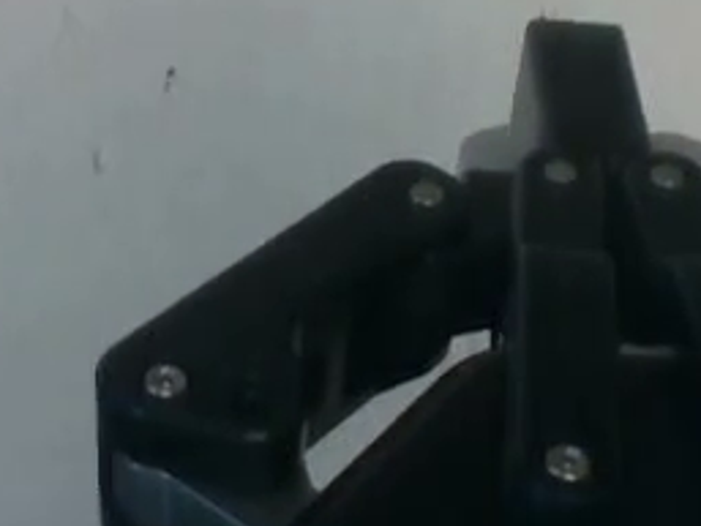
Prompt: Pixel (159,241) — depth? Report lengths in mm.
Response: 471

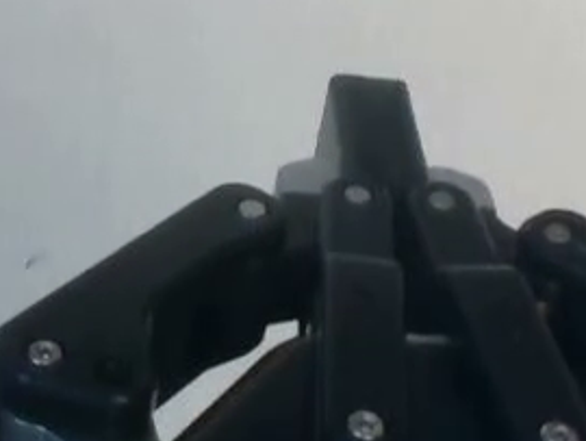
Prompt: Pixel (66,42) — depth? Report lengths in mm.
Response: 590

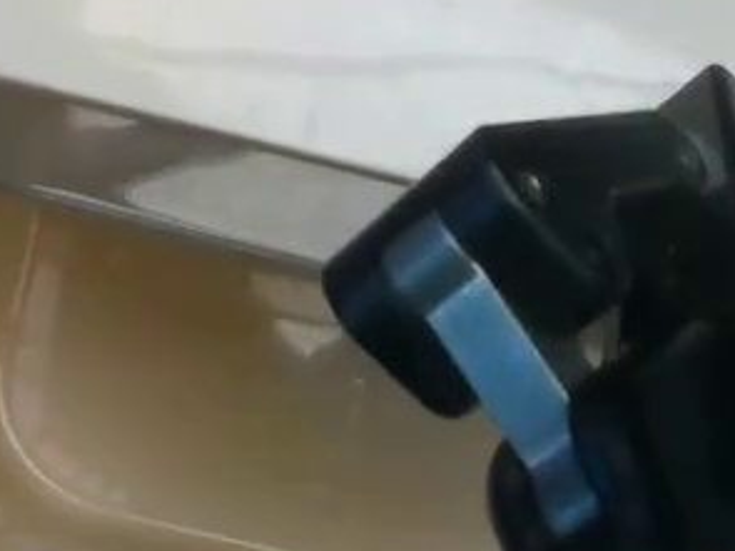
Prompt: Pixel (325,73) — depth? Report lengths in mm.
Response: 280

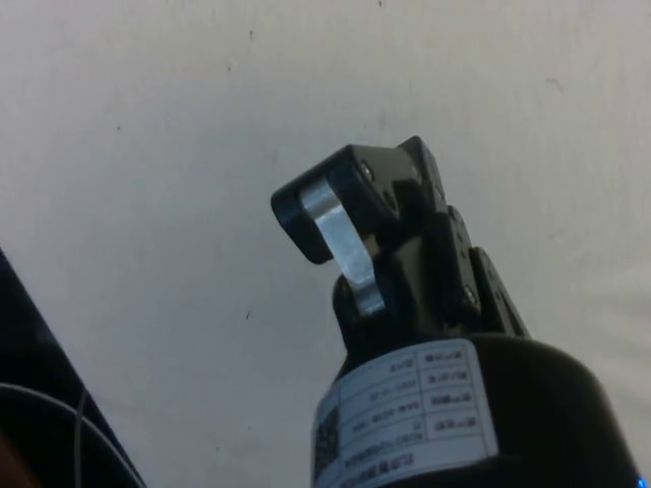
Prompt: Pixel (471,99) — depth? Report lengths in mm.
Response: 482

